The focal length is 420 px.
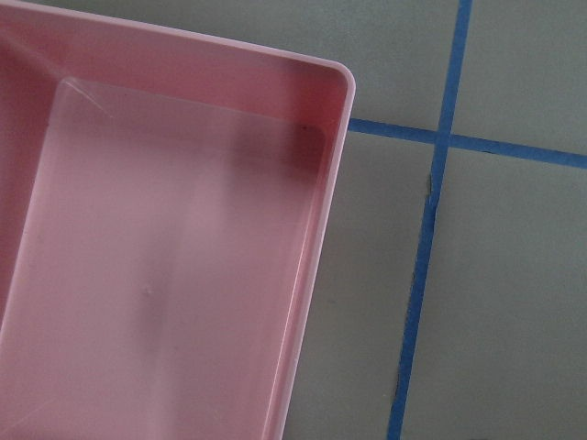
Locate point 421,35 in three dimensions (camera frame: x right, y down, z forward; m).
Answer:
(0.102, -0.147, 0.340)

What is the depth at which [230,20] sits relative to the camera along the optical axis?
13.61 inches

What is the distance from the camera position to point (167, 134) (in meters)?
0.34

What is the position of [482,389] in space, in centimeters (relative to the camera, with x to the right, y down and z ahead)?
(14.4, 13.1, 32.5)

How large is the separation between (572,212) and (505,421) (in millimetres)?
169

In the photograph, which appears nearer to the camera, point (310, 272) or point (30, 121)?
point (310, 272)

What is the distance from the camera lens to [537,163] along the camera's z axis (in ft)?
1.09

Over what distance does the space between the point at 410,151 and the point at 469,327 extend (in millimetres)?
144

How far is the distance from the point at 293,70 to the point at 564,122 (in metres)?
0.23

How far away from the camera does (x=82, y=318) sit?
33.9cm

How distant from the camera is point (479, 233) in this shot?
13.02 inches

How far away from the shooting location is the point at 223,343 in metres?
0.33

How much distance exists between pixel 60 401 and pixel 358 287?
0.25 metres

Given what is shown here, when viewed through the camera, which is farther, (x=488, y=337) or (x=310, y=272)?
(x=488, y=337)

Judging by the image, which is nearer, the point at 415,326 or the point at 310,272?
the point at 310,272

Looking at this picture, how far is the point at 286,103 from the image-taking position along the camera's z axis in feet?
1.00

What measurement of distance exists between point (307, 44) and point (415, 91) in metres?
0.10

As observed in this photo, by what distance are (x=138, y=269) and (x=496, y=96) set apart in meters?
0.32

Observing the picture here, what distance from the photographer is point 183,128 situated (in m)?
0.34

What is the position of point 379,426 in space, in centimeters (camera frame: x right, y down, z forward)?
(6.5, 16.0, 32.7)

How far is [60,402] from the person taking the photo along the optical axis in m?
0.34
